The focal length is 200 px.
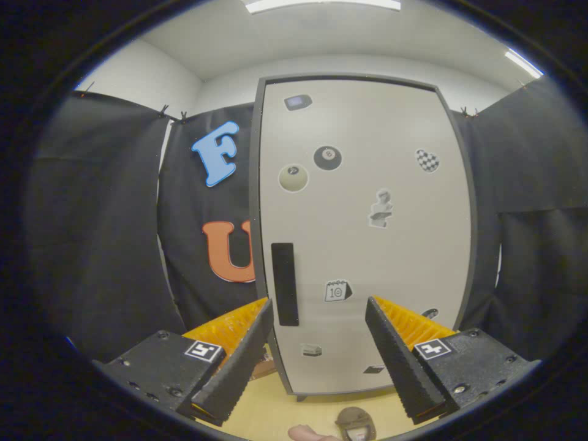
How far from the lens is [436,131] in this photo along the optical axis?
0.259m

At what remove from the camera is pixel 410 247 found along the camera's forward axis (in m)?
0.265

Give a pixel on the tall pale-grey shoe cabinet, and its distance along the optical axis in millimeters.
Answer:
(365, 244), 275 millimeters

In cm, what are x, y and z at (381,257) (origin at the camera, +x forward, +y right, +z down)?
(27.1, 13.0, 6.4)

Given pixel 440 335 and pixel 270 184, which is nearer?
pixel 440 335

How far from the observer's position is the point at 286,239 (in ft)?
0.955

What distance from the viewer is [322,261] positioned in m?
0.283

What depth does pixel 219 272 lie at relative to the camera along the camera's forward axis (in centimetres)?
85.0

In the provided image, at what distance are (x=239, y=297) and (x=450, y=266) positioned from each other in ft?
2.779

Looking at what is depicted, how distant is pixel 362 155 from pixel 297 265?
0.716 ft

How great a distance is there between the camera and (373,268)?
273 mm

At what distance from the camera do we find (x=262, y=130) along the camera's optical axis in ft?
0.983

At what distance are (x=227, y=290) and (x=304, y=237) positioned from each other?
74.1 centimetres

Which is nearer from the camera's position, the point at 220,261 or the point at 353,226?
the point at 353,226

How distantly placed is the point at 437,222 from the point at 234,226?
79.4cm

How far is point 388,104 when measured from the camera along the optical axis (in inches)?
10.72

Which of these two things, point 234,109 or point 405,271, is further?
point 234,109

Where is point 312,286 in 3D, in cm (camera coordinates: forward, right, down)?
(28.5, 2.7, 11.6)
